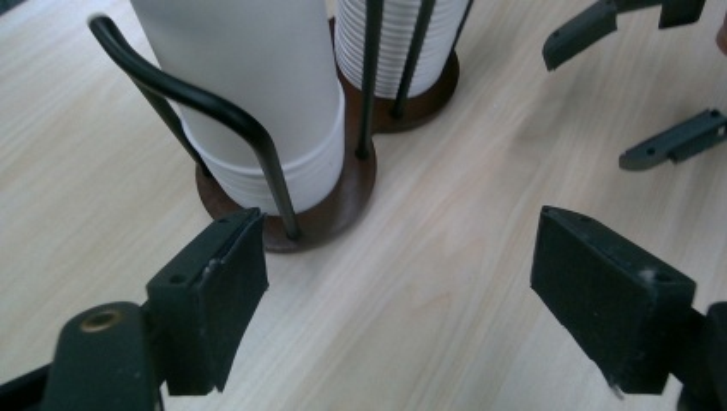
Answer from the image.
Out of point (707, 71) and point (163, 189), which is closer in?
point (163, 189)
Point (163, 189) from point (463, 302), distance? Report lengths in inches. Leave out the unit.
7
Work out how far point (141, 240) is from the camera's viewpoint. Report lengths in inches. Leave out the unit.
8
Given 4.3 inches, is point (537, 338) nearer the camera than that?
No.
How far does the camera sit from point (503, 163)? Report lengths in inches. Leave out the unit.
10
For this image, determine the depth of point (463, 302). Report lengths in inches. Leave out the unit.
8
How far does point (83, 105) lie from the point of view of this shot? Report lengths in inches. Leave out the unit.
10
